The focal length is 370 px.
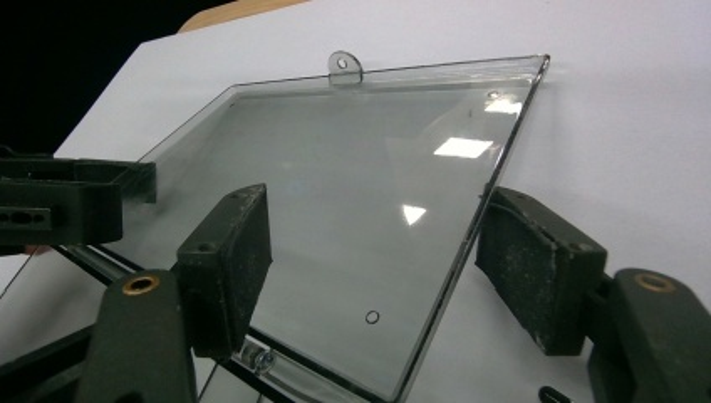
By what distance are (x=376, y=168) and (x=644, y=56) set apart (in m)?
0.099

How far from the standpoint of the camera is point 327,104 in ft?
0.632

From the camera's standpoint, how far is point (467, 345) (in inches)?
3.99

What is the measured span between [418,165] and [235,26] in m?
0.268

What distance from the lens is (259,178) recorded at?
186 millimetres

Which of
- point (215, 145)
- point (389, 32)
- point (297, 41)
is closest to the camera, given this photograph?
point (389, 32)

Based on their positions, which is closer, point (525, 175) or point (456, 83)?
point (525, 175)

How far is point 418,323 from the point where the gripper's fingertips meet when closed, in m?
0.031

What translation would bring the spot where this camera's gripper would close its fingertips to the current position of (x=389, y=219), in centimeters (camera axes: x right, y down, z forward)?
(0.4, 0.0, 2.2)

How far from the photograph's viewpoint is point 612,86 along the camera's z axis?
12.0cm

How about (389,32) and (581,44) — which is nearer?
(581,44)

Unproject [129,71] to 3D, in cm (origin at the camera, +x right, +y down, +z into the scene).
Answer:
(-26.3, -15.2, 42.4)

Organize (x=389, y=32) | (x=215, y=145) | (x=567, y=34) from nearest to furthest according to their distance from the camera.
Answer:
(x=567, y=34), (x=389, y=32), (x=215, y=145)

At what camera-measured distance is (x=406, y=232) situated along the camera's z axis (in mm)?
128

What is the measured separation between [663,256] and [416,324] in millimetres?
65

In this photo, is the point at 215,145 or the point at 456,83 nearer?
the point at 456,83

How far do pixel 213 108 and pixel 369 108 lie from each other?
137 millimetres

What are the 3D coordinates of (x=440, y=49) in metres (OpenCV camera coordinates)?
(0.040, -0.071, 0.172)

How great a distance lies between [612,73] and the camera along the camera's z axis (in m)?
0.122

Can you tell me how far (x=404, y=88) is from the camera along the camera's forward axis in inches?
6.66

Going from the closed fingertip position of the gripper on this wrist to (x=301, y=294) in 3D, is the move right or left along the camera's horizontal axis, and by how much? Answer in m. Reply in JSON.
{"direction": "left", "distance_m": 0.028}

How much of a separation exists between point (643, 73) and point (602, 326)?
9.9cm

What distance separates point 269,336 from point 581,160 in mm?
113

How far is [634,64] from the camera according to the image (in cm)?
12.0

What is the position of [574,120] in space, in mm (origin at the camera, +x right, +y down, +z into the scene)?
(73, -27, 120)

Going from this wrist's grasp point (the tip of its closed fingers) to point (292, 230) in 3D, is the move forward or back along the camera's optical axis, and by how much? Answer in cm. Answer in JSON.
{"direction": "forward", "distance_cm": 4.2}

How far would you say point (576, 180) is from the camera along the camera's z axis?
0.110m
